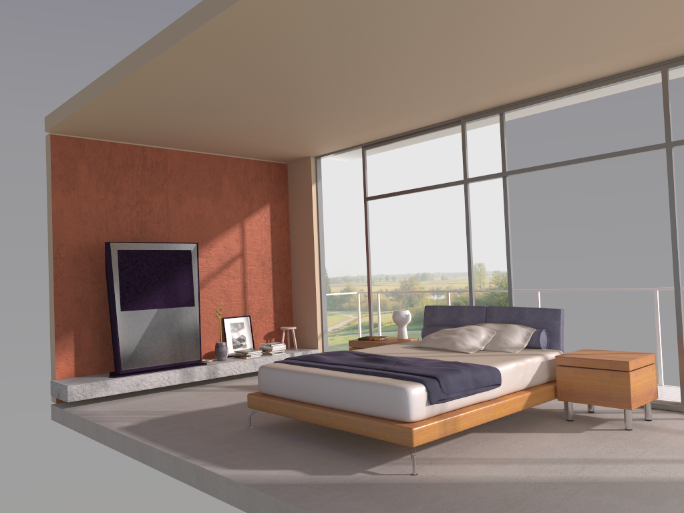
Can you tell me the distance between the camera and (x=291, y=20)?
4200 millimetres

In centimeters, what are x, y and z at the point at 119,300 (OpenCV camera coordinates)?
(-262, 52, 697)

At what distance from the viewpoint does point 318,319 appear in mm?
8826

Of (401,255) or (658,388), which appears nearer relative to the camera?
(658,388)

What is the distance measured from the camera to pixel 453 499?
346cm

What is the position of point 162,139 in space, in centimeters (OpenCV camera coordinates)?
(-228, -148, 752)

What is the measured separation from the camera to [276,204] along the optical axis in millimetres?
9137

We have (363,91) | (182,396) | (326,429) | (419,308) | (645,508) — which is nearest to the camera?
(645,508)

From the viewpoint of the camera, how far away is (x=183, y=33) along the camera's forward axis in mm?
4433

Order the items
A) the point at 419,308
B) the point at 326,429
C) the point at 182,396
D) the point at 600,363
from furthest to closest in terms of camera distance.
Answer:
the point at 419,308 > the point at 182,396 > the point at 326,429 > the point at 600,363

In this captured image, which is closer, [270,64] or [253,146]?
[270,64]

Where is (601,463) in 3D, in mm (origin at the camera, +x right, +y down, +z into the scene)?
(1748, 1397, 3989)

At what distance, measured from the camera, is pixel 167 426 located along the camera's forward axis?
553 centimetres

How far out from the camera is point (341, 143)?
321 inches

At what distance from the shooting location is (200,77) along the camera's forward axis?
5.30 meters

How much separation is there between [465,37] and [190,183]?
4.72 metres

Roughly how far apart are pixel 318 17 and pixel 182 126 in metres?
3.24

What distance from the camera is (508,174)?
6537 mm

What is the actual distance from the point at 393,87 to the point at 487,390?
3.02 meters

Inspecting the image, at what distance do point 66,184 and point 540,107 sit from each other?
18.4 ft

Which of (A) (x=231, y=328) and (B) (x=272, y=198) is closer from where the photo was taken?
(A) (x=231, y=328)

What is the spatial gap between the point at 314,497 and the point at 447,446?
136cm

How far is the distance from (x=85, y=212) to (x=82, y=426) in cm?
258
